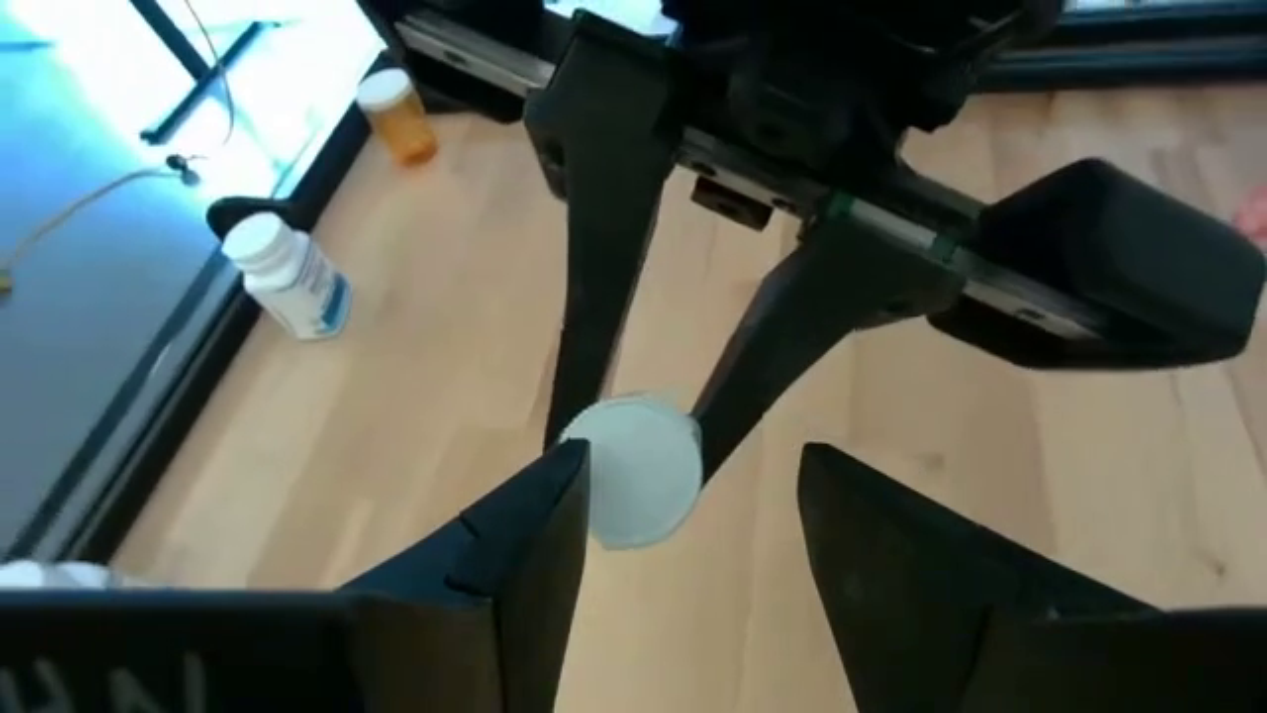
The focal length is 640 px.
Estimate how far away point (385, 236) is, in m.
0.51
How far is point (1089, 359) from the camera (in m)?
0.15
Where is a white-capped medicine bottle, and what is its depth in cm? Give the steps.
Location: (297, 286)
Endpoints: (260, 302), (319, 249)
Size in pixels = sqrt((319 - 260)^2 + (302 - 249)^2) = 79 px
True size: about 5.2 cm
Distance = focal length * true size / size in pixels = 640 * 5.2 / 79 = 42.1 cm
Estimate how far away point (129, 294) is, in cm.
200.6
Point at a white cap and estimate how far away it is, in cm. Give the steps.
Location: (640, 434)
Endpoints: (618, 398), (663, 538)
Size in pixels = sqrt((663 - 618)^2 + (538 - 398)^2) = 147 px
True size: about 2.6 cm
Distance = focal length * true size / size in pixels = 640 * 2.6 / 147 = 11.3 cm
